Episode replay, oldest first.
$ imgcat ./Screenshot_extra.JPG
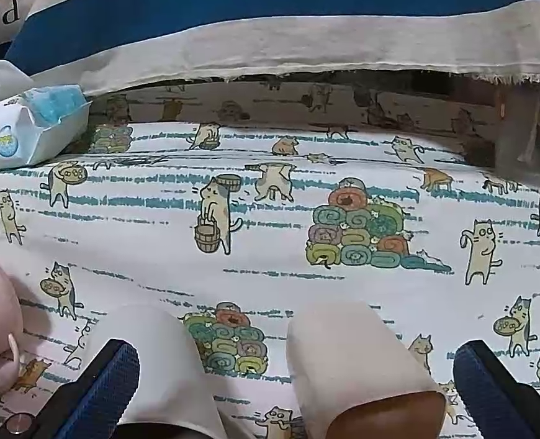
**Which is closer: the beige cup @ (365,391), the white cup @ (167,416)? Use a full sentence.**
Of the beige cup @ (365,391) and the white cup @ (167,416), the shallower in depth is the white cup.

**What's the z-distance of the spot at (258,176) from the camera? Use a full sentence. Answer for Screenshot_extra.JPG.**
The camera sees the spot at (258,176) at a depth of 25.8 cm.

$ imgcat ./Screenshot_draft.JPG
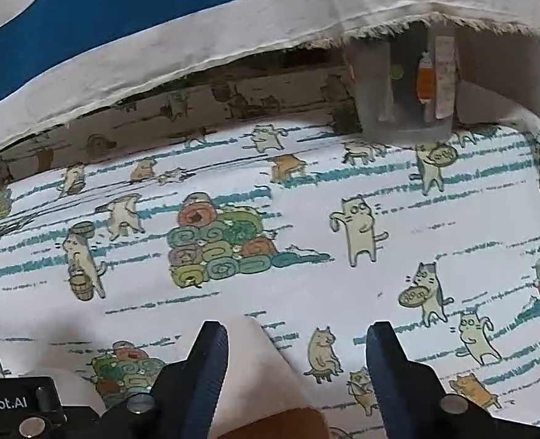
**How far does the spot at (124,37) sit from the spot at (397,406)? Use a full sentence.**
Going straight from the spot at (397,406) to the spot at (124,37) covers 27.8 cm.

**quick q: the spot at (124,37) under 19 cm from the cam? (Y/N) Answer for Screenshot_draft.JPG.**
N

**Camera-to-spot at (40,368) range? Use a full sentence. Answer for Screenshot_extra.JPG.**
The camera is separated from the spot at (40,368) by 25.2 cm.

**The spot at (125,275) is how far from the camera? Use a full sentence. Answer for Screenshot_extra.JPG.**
Seen from the camera, the spot at (125,275) lies at a depth of 28.0 cm.

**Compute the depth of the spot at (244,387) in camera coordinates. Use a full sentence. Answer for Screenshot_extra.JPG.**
The picture puts the spot at (244,387) at a depth of 25.7 cm.

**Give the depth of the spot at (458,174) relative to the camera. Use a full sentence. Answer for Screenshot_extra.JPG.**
Relative to the camera, the spot at (458,174) sits at a depth of 26.0 cm.

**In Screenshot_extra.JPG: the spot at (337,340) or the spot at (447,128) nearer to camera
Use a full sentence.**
Comparing how far the spot at (337,340) and the spot at (447,128) are from the camera, the nearer is the spot at (337,340).

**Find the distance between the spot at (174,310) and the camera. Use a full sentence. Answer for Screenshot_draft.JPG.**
The estimated depth of the spot at (174,310) from the camera is 26.1 cm.

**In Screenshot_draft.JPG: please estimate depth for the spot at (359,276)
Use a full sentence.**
The spot at (359,276) lies at roughly 27.2 cm from the camera.

